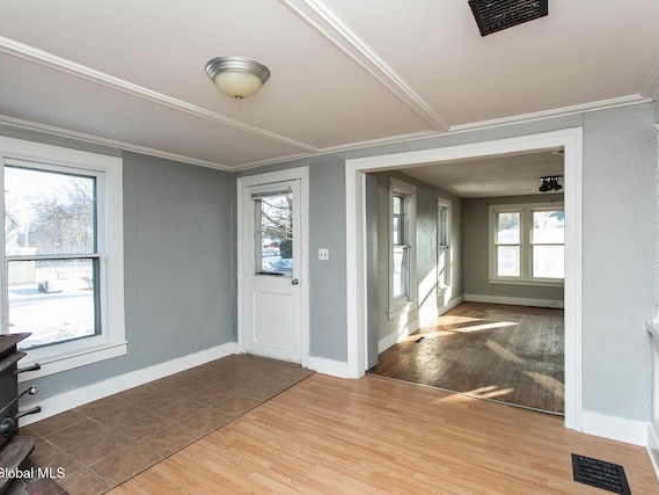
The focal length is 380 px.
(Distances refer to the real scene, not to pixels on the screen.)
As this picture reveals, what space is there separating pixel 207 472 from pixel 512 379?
2891 mm

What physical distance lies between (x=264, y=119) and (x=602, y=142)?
7.77 ft

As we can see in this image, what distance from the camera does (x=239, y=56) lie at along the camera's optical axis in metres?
1.84

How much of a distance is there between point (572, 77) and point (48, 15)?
2606mm

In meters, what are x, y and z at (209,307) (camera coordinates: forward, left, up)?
(4.28, 1.38, -0.69)

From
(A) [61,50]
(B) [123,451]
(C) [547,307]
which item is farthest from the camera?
(C) [547,307]

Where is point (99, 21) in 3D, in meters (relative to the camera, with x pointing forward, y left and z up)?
(1.53, 0.95, 0.93)

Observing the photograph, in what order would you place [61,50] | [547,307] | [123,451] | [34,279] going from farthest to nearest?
[547,307] > [34,279] > [123,451] > [61,50]

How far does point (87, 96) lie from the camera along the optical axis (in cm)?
227

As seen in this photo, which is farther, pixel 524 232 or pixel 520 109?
pixel 524 232

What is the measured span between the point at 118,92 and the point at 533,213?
776 centimetres

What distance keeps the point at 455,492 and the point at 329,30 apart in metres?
2.41

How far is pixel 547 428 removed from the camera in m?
2.77

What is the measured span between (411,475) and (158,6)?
2.66 m

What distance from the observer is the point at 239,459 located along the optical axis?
7.77 feet

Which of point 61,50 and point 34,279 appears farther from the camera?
point 34,279

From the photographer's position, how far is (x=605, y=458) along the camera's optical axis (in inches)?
94.5

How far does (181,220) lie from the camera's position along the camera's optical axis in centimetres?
395

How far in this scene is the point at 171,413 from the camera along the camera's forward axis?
2.97m

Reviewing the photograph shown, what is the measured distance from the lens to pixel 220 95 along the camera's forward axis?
2.32 meters

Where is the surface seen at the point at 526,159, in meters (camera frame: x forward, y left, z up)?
(4.52, -2.31, 1.04)

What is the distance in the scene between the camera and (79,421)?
2814 mm

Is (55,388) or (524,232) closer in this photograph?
(55,388)
